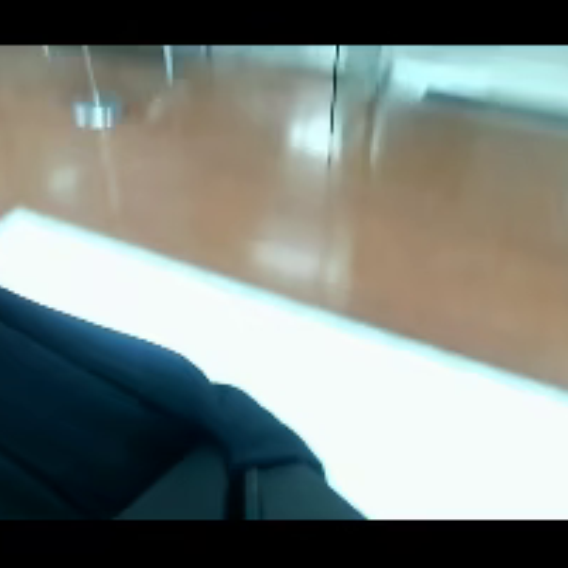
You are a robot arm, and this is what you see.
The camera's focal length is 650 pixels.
> If I'm looking through this camera, how far away is point (515, 281) in cm? Answer in JSON.
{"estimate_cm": 97.5}
> How far from the camera would you say point (261, 238) is in cm? Answer in JSON.
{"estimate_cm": 104.4}
> Which is farther out, point (179, 227) or point (91, 114)? Answer in JSON.
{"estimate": "point (91, 114)"}
> Work out how far point (422, 219) is from the camera's viewpoint. Measure in cm. Answer in JSON.
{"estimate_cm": 107.2}
> How far does point (391, 91) lie from the point of view of this shot in cm? Answer in JSON.
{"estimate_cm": 133.8}
> What is the distance between the camera and point (493, 142) in cm? Answer in JSON.
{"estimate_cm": 121.0}
> In the actual world, point (515, 281) is how far from point (422, 219) in cm? Answer in JSON.
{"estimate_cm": 18.0}
